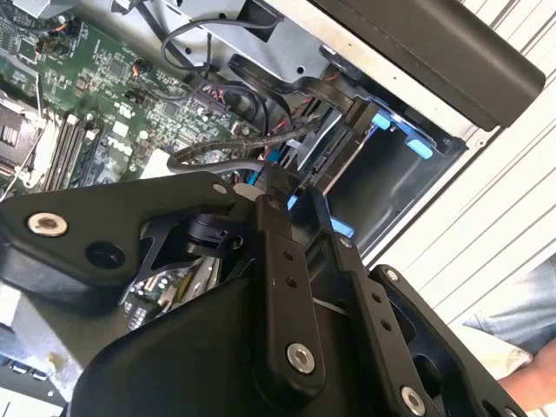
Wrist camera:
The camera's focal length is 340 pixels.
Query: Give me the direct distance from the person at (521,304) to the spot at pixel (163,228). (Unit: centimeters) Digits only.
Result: 79.6
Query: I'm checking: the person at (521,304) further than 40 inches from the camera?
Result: no
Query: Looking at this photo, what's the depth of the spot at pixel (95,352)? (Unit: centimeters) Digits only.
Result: 6.3
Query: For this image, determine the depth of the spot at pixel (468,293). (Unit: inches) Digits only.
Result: 18.0
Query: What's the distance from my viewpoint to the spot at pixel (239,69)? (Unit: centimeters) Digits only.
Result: 23.1
